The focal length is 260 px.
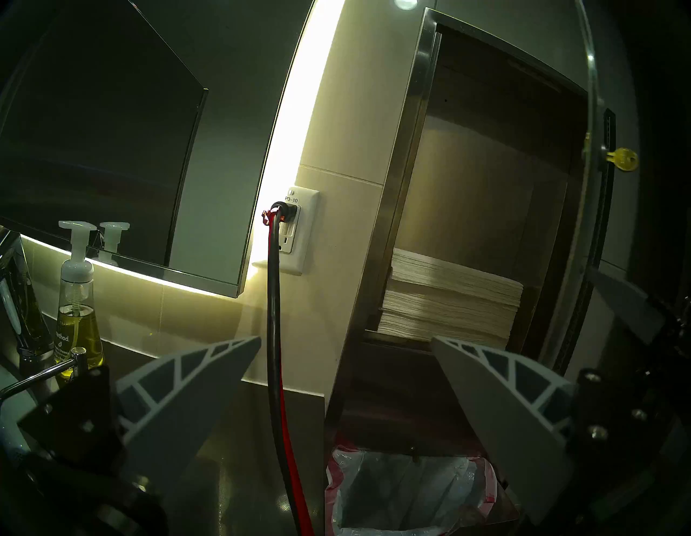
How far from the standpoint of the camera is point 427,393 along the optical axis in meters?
0.432

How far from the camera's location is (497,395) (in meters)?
0.071

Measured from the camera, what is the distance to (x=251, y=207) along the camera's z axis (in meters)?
0.307

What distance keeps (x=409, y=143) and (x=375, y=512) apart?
73.8 cm

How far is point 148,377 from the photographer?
6.6cm

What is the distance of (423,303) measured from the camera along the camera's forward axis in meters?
0.397

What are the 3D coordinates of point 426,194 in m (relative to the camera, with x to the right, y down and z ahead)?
(0.119, -0.108, 0.371)

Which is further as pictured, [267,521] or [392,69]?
[392,69]

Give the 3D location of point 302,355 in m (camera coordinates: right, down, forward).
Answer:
(-0.064, 0.132, 0.396)

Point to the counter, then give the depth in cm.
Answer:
(294, 418), 35.3 cm

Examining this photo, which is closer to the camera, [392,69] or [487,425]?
[487,425]

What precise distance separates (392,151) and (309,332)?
290 mm

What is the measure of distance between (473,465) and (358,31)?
86.9 cm

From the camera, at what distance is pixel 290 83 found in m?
0.341

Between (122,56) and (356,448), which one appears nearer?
(122,56)

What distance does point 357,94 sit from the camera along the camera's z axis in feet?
1.151

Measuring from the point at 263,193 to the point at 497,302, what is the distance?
396 mm

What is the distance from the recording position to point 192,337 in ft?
1.242
